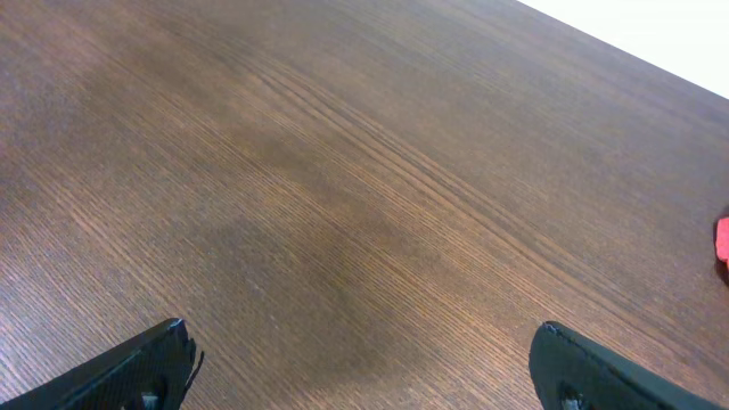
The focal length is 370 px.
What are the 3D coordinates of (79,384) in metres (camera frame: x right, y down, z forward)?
(-0.046, 0.030, 0.060)

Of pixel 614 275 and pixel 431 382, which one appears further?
pixel 614 275

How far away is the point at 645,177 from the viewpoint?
340 millimetres

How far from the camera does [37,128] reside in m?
0.252

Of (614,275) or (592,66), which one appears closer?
(614,275)

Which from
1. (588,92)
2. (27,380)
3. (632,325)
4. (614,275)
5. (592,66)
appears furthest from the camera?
(592,66)

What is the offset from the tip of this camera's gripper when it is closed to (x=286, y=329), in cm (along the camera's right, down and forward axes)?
(-4.1, 3.4, 10.6)

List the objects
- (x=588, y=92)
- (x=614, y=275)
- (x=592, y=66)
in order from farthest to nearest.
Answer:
(x=592, y=66), (x=588, y=92), (x=614, y=275)

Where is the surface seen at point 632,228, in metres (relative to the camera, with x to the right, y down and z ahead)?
(0.220, 0.020, 0.296)

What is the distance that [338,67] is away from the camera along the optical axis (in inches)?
14.10

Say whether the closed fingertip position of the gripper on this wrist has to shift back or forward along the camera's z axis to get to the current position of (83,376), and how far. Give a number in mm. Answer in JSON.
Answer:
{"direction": "back", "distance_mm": 32}

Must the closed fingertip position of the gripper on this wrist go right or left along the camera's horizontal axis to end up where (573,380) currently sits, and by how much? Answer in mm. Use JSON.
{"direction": "right", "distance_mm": 45}

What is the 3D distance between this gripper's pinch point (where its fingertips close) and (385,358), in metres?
0.118

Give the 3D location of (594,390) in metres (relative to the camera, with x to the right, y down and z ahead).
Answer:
(0.046, 0.036, 0.072)

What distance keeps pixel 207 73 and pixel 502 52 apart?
12.90 inches

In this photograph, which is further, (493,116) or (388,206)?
(493,116)

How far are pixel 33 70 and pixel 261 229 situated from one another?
23.2cm

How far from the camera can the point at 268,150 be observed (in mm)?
276

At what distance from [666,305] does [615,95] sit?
10.64 inches

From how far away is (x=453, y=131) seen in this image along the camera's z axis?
0.329 m

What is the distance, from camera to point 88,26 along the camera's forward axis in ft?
1.080

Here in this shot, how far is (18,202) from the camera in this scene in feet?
0.716

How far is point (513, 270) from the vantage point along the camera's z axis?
9.87 inches

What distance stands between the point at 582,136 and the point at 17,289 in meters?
0.445

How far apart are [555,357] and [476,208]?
0.201 metres

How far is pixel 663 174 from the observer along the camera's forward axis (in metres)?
0.347
